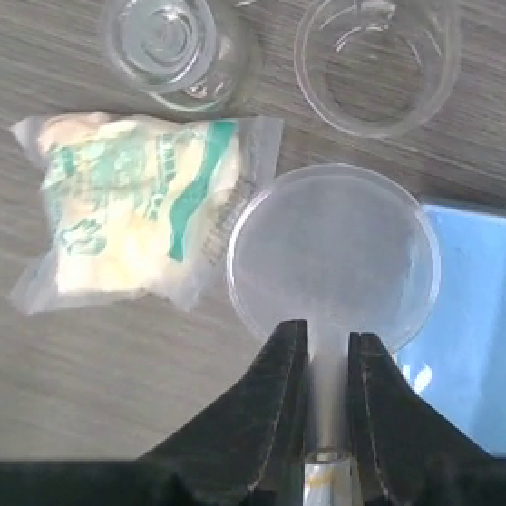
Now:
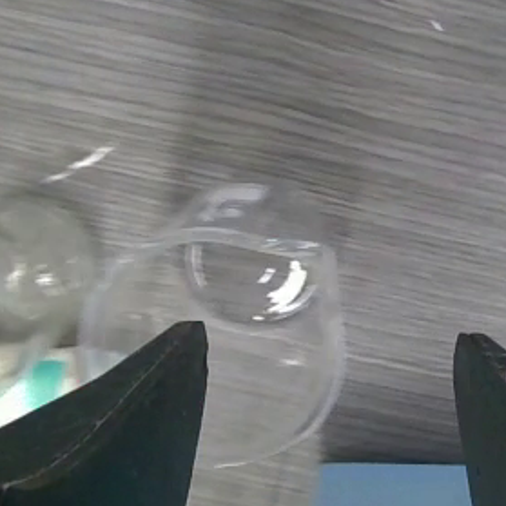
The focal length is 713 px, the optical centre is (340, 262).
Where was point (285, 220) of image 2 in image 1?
[398, 48]
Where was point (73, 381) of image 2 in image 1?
[240, 138]
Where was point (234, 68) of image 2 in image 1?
out of view
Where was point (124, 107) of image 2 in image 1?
out of view
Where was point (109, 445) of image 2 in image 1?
on the gripper
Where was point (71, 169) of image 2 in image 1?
out of view
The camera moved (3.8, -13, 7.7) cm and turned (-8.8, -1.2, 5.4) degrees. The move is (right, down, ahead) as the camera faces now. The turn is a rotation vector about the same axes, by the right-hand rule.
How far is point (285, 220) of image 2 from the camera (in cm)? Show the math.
In image 1: (398, 48)
Lens distortion: small
With the camera's turn undone = (398, 48) rotated by (8.8, 1.2, -5.4) degrees = (390, -84)
Shift in y = -84 − 220 = -304 px
Pixels from centre = -84 − 262 = -346 px
Depth = (focal length × move down − pixels from centre × move ahead) ÷ shift = (713 × (-13) − (-346) × 7.7) ÷ (-304) = (-9269 − (-2664.2)) ÷ (-304) = -6604.8 ÷ (-304) = 21.7 cm
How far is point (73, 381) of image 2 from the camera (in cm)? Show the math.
In image 1: (240, 138)
Lens distortion: small
With the camera's turn undone = (240, 138) rotated by (8.8, 1.2, -5.4) degrees = (235, 32)
Shift in y = 32 − 381 = -349 px
Pixels from centre = 32 − 262 = -230 px
Depth = (focal length × move down − pixels from centre × move ahead) ÷ shift = (713 × (-13) − (-230) × 7.7) ÷ (-349) = (-9269 − (-1771)) ÷ (-349) = -7498 ÷ (-349) = 21.5 cm
